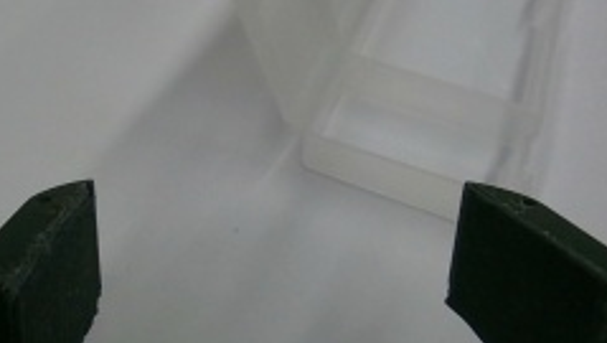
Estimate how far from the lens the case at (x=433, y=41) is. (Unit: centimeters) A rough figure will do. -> 25 centimeters
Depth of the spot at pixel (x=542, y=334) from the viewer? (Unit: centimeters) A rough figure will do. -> 8 centimeters
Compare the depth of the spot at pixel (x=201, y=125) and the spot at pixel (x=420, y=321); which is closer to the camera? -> the spot at pixel (x=420, y=321)
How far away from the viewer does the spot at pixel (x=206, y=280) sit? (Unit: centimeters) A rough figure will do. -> 17 centimeters
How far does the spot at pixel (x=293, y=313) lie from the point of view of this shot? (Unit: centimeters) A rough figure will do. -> 17 centimeters
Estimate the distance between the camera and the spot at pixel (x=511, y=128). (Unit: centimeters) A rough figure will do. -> 22 centimeters
